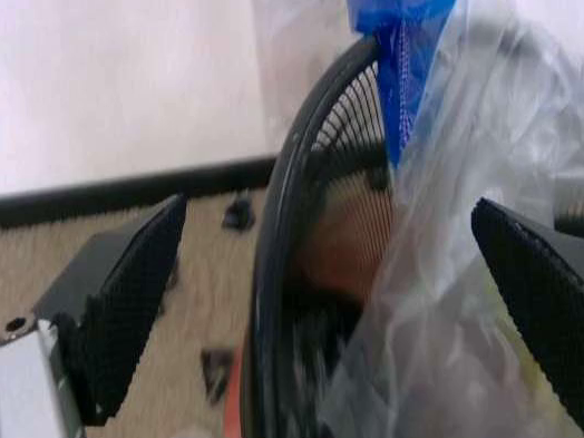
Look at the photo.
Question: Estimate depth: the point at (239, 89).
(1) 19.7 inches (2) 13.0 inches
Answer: (1) 19.7 inches

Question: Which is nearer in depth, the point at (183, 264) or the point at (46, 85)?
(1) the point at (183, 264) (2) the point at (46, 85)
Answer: (2) the point at (46, 85)

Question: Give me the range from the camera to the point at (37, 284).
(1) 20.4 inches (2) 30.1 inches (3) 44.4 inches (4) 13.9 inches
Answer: (1) 20.4 inches

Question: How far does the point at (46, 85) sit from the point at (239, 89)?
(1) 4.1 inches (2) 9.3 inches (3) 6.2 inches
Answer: (2) 9.3 inches

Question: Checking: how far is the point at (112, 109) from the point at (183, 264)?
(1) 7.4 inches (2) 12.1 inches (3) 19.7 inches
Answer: (1) 7.4 inches

